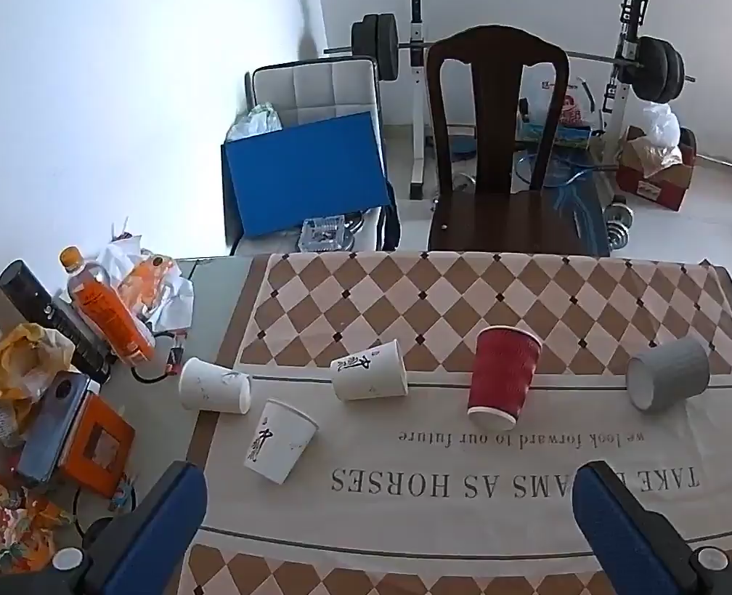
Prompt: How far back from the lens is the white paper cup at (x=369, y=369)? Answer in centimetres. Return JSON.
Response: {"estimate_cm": 54.0}

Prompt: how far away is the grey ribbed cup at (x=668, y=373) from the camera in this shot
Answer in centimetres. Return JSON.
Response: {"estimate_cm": 46.3}

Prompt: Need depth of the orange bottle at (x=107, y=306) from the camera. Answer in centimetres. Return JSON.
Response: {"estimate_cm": 55.9}

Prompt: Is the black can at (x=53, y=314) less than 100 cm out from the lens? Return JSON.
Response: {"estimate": true}

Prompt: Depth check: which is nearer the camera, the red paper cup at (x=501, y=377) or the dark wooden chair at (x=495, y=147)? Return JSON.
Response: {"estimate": "red paper cup"}

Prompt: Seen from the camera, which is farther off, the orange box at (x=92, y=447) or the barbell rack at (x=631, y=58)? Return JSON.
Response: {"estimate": "barbell rack"}

